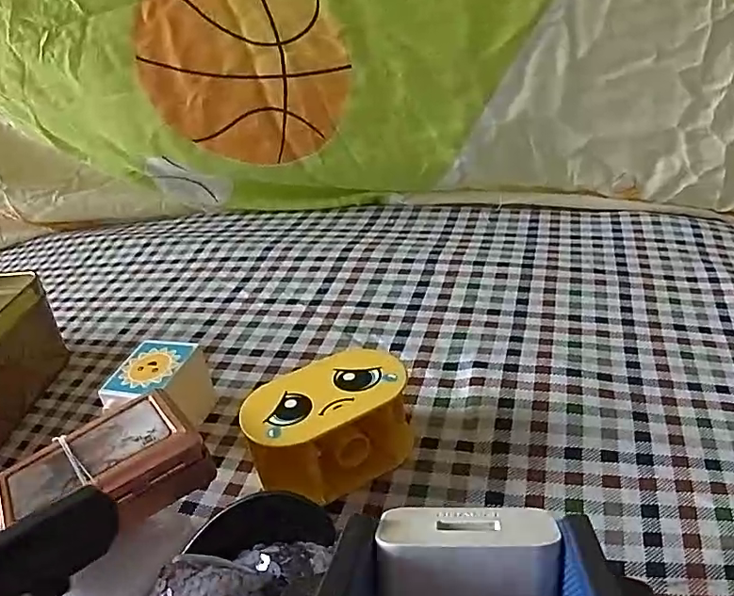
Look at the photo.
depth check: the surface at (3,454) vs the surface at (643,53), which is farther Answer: surface at (643,53)
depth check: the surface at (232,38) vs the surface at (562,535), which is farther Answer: surface at (232,38)
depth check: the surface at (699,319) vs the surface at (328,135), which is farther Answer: surface at (328,135)
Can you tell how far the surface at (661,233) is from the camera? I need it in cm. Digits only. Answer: 34.4
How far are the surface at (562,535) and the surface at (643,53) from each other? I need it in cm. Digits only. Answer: 32.3
